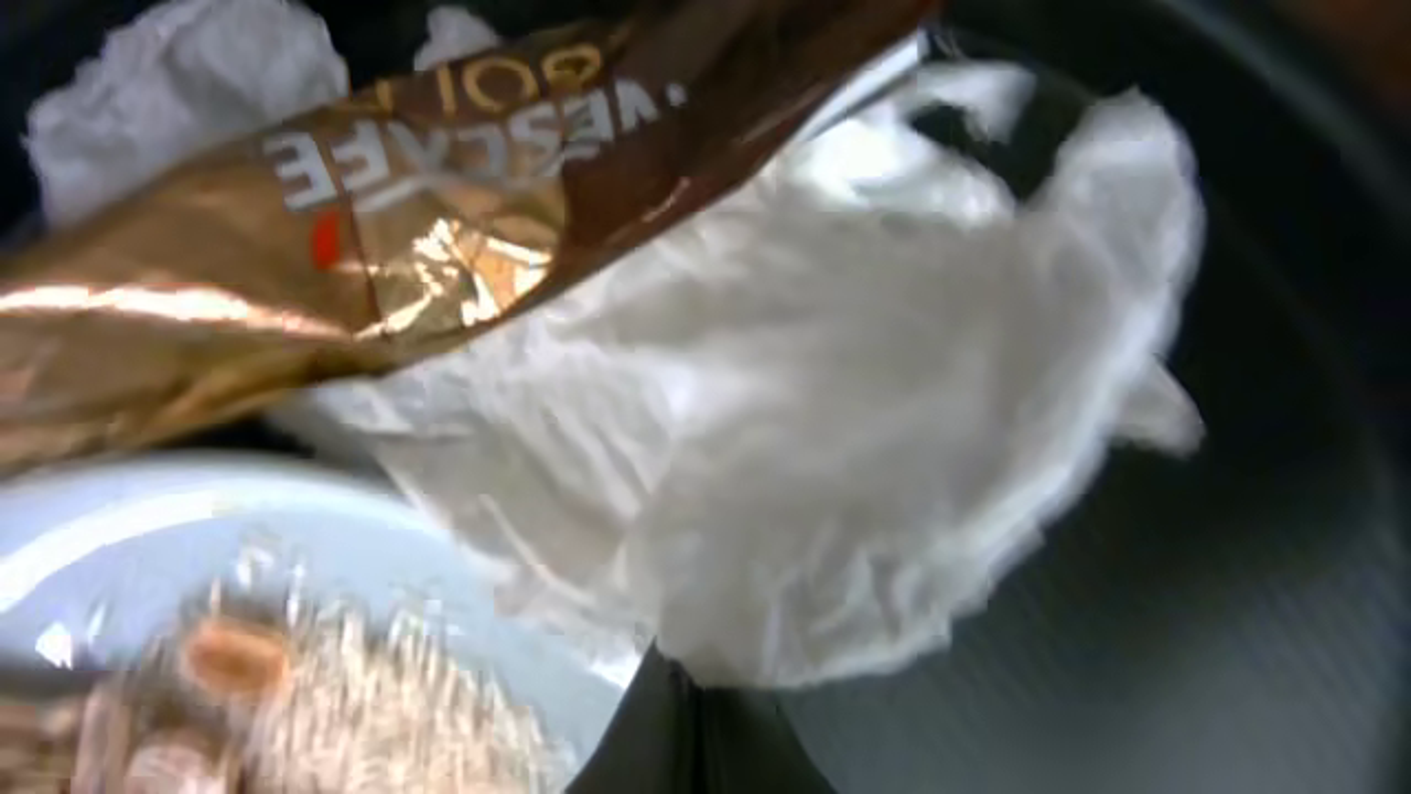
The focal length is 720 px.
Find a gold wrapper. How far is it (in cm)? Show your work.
Location: (419, 212)
Endpoints: (407, 75), (501, 322)
Size in the image = sqrt((501 - 407)^2 + (322 - 75)^2) = 264 px
True size ≈ 4.4 cm
Distance from the camera = focal length * true size / size in the image = 720 * 4.4 / 264 = 12.0 cm
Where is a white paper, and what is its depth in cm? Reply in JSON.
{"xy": [882, 442], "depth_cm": 13.4}
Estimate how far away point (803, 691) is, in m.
0.152
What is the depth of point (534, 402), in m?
0.133
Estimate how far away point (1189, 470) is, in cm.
14.6
